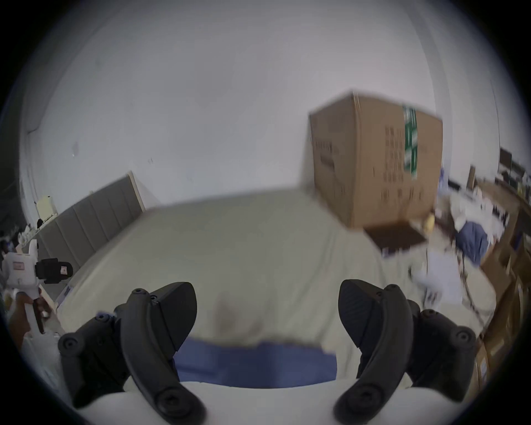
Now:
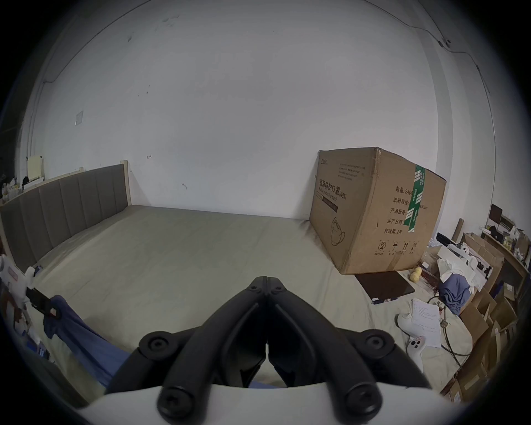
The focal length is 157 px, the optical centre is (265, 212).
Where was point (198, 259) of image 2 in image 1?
[210, 239]
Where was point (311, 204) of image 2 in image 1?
[313, 168]
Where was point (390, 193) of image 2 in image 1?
[380, 138]
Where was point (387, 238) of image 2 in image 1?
[389, 186]
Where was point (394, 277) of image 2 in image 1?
[405, 227]
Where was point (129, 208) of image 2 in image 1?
[143, 213]
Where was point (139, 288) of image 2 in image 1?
[160, 275]
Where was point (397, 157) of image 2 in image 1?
[379, 100]
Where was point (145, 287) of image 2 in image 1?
[165, 273]
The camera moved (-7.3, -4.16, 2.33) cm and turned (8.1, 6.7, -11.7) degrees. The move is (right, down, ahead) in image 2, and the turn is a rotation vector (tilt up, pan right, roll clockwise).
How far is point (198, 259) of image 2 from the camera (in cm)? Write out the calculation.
Same point in image 1: (210, 239)
Lens distortion: too large to triangulate
Depth by eye ~ 56.2 cm
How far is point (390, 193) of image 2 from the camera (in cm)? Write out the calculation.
Same point in image 1: (380, 138)
Lens distortion: too large to triangulate
Depth by eye ~ 44.1 cm
